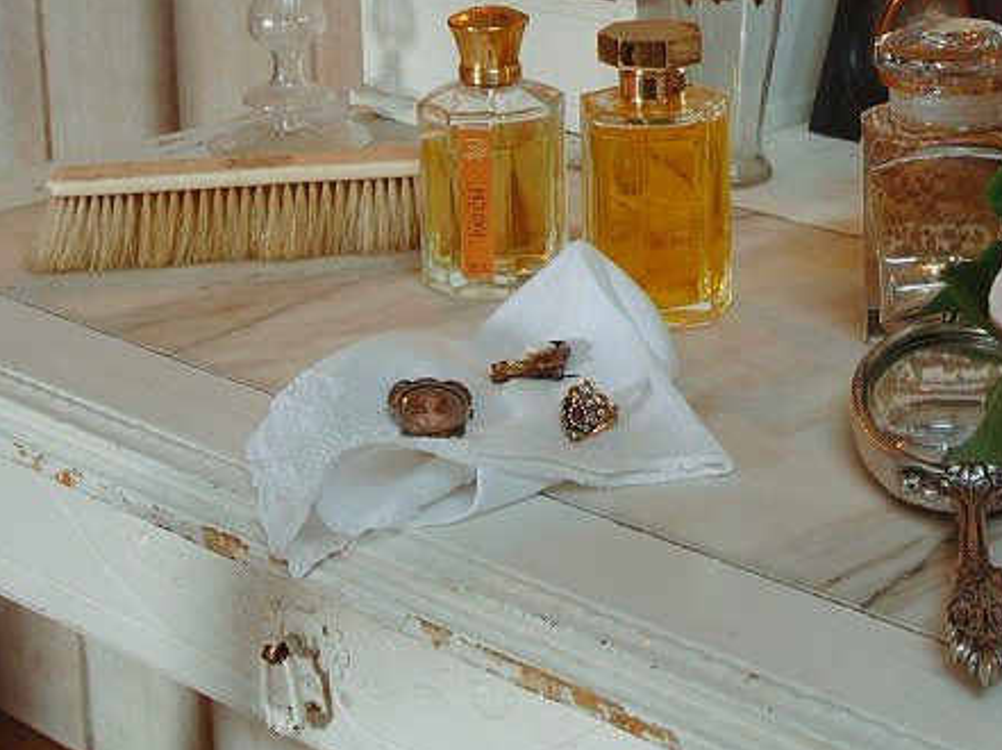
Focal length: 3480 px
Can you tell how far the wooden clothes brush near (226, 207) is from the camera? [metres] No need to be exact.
approximately 1.4 meters

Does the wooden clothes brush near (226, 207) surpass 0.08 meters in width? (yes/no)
no

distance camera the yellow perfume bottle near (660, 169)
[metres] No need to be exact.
approximately 1.4 meters

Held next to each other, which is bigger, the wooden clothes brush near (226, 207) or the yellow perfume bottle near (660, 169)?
the wooden clothes brush

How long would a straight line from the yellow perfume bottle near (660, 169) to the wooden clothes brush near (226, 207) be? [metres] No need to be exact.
approximately 0.2 meters

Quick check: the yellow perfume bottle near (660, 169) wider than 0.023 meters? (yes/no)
yes

